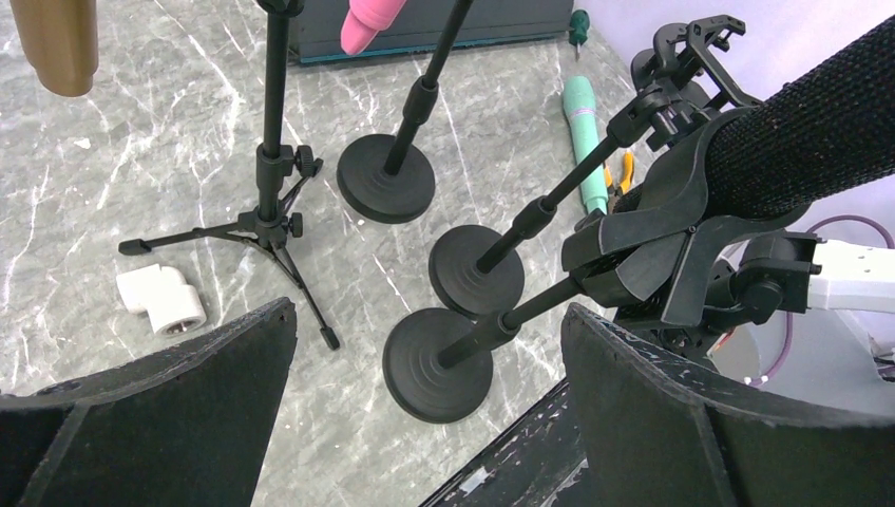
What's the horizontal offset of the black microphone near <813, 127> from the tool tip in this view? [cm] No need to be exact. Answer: Best guess: 11 cm to the right.
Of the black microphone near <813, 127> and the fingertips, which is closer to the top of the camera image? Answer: The black microphone near <813, 127> is closer to the top edge than the fingertips.
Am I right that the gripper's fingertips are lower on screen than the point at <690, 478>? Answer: No.
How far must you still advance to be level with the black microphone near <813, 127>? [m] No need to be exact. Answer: The black microphone near <813, 127>: 0.03 m.
